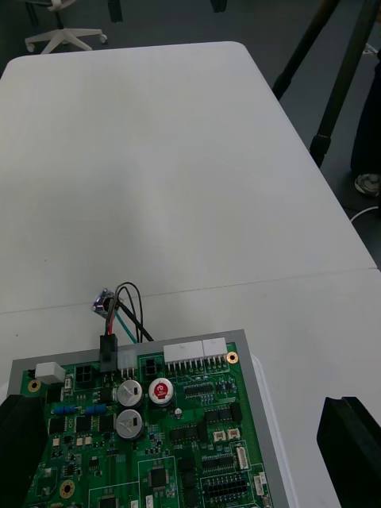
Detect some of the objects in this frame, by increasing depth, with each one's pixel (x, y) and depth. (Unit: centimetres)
1. green circuit board: [198, 446]; 21.6 cm
2. black cable connector: [108, 356]; 24.1 cm
3. black tripod: [320, 144]; 89.4 cm
4. white office chair: [63, 35]; 272.5 cm

